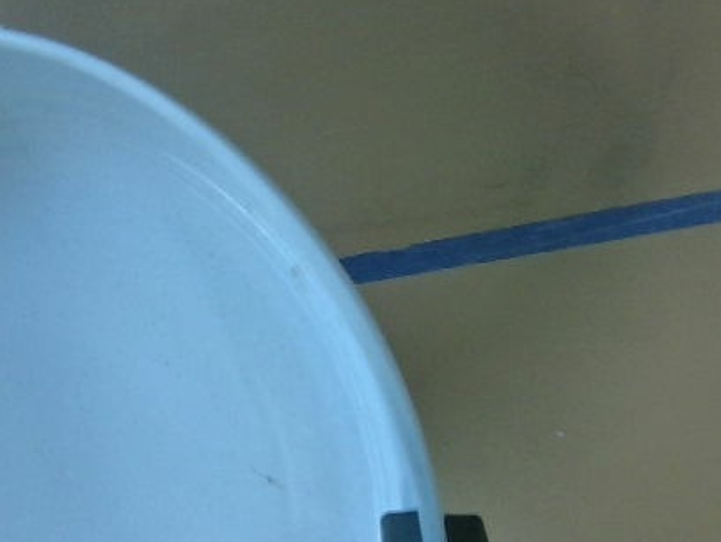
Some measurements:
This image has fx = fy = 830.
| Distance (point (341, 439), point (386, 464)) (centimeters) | 1.4 |
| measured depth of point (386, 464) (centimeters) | 16.9 |
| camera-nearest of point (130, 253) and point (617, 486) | point (130, 253) |
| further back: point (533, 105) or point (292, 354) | point (533, 105) |
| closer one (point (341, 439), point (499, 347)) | point (341, 439) |
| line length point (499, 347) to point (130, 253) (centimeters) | 12.7 |
